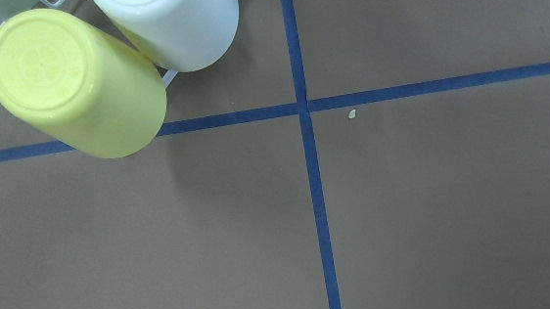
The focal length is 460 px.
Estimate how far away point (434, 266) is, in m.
0.387
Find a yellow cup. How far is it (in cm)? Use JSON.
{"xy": [76, 83], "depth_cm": 22.1}
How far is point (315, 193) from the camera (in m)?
0.384
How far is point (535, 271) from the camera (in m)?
0.387
